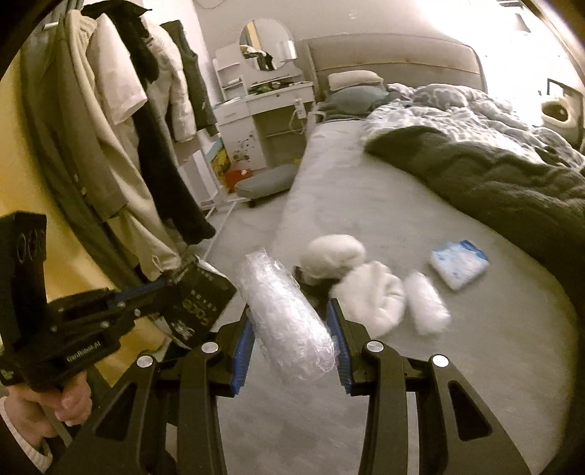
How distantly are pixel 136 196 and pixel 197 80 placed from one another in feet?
2.236

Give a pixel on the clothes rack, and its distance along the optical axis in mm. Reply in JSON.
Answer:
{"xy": [121, 128], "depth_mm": 428}

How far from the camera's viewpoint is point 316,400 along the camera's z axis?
0.518 feet

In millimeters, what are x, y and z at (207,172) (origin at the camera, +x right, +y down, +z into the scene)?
(-552, -482, 1337)

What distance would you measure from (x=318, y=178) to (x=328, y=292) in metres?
0.334

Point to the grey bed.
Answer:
(475, 347)

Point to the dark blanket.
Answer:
(494,183)

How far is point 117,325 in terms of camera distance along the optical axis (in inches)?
3.99

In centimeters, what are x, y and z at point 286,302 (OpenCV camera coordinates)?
(-0.3, 2.4, 9.4)

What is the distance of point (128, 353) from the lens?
615 millimetres

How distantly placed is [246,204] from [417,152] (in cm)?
121.4

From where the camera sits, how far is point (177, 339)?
0.519 ft

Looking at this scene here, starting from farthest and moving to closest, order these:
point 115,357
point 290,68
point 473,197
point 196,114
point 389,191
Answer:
point 290,68 > point 196,114 > point 115,357 > point 389,191 > point 473,197

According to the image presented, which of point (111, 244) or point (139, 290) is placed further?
point (111, 244)

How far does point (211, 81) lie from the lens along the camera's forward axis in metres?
1.366

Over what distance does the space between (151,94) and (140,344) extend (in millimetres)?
894

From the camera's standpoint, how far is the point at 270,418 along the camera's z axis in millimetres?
153

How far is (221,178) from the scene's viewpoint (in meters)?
1.546

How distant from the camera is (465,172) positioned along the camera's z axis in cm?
27.5

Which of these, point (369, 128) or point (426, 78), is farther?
point (426, 78)
